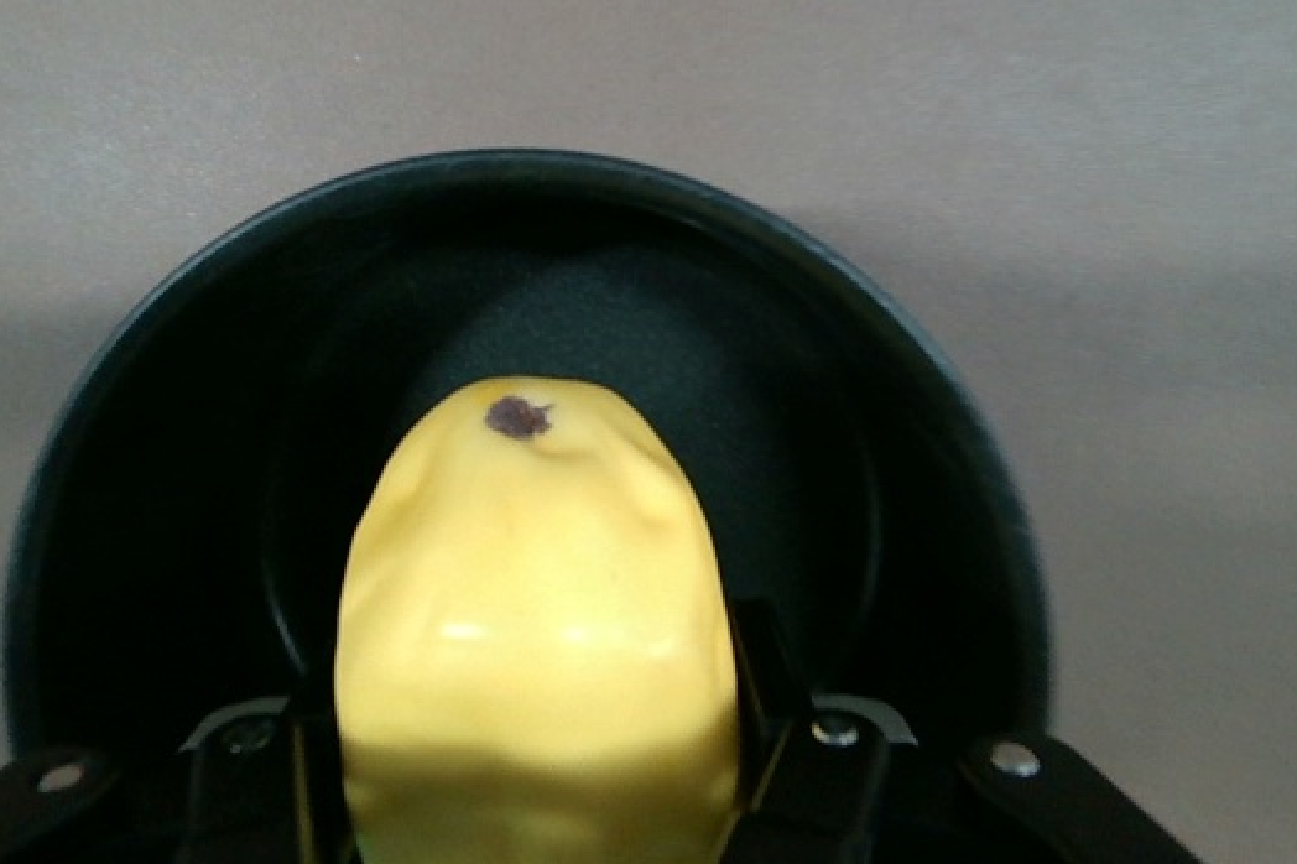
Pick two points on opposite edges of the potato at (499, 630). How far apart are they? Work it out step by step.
Real span ≈ 4.6 cm
Endpoints: (337, 630), (731, 630)
Apparent span = 731 - 337 = 394 px
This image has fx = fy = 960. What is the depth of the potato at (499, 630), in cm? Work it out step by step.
Distance = focal length * real span / apparent span = 960 * 4.6 / 394 = 11.2 cm
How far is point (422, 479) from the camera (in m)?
0.116
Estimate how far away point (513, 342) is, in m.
0.235
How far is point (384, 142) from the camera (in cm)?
23.9
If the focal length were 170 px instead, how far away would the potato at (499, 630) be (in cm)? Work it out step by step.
Distance = focal length * real span / apparent span = 170 * 4.6 / 394 = 2.0 cm
